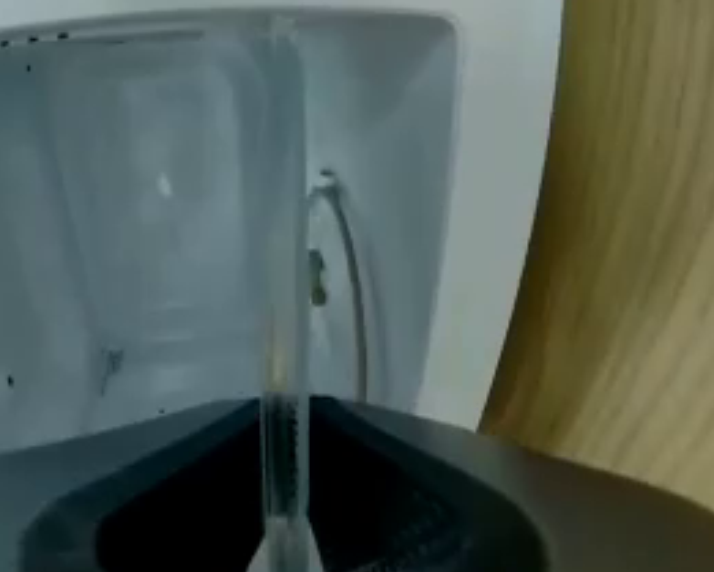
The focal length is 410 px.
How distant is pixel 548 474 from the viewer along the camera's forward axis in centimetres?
7.6

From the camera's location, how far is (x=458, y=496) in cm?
7.1

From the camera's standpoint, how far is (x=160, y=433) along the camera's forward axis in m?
0.082

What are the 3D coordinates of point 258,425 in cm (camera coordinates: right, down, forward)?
(-2.2, 3.3, 9.5)

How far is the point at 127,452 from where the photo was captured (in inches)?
2.80

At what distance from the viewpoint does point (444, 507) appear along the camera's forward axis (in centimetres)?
7.0

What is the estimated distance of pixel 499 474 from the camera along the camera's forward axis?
0.077m

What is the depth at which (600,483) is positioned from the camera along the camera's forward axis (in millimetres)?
72

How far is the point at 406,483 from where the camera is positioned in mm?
78

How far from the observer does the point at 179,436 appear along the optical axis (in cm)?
8.1

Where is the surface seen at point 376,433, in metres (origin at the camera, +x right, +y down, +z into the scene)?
(0.004, 0.032, 0.090)
